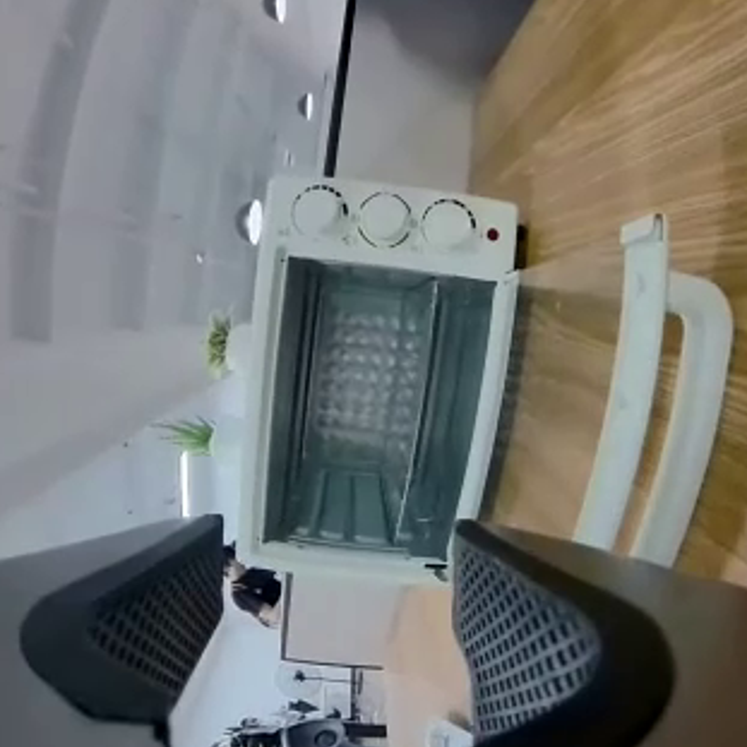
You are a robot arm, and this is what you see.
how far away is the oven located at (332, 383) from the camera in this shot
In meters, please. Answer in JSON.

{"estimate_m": 0.582}

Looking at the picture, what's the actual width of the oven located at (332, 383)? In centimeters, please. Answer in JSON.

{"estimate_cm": 25.3}

